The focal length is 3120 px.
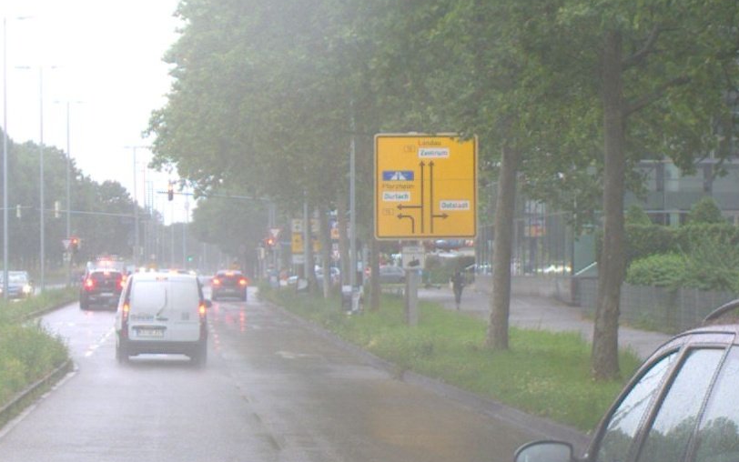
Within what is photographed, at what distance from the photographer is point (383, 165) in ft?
259

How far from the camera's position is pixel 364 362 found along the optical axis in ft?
260

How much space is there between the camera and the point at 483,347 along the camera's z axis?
51.9 meters

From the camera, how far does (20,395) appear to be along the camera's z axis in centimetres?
3476

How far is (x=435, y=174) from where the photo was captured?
79.0m

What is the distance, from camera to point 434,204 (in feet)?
259

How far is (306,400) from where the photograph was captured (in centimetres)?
7869

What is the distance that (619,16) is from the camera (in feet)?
136

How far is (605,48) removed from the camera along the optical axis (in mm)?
45927
